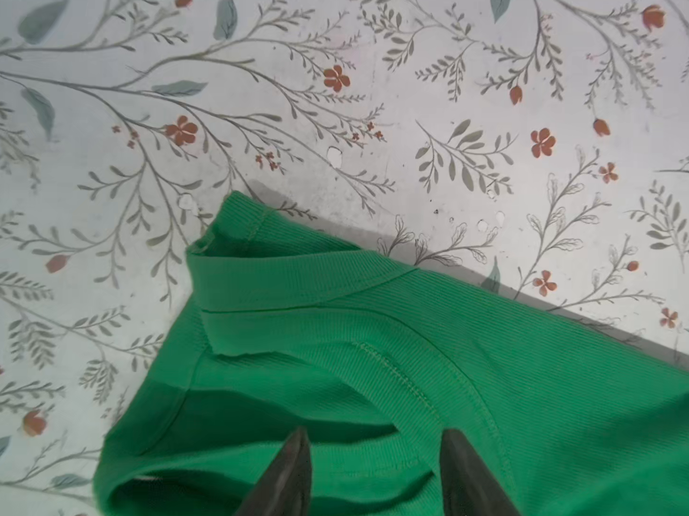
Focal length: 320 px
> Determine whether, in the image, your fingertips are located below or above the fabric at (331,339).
below
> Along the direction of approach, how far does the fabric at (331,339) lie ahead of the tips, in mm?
64
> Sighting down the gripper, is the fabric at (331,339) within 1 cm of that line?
nope
